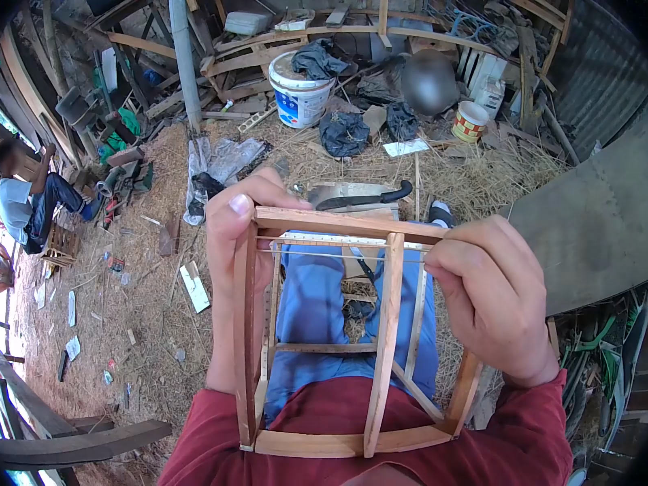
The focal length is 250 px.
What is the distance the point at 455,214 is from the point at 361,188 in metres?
0.489

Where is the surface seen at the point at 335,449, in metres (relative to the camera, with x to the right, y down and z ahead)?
(0.012, 0.189, 0.169)

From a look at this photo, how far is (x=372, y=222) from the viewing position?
174 millimetres

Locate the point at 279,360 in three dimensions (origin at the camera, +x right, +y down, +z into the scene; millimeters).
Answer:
(-86, 229, 442)

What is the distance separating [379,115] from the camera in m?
1.162

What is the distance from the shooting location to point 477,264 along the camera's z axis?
12.2 cm

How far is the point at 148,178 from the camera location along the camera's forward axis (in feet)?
3.465

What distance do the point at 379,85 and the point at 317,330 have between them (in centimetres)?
133.1

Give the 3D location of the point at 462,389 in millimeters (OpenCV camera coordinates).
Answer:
(142, 147, 191)

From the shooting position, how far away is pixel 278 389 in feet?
1.445

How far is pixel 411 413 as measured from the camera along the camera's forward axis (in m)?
0.249

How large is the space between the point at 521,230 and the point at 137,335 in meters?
1.739

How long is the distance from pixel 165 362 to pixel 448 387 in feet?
3.826

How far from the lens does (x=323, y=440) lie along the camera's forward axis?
18.0 centimetres

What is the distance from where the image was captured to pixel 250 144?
1.140 meters

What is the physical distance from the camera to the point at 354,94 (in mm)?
1261

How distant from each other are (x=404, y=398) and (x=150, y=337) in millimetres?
1065

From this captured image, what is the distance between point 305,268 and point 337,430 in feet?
1.081
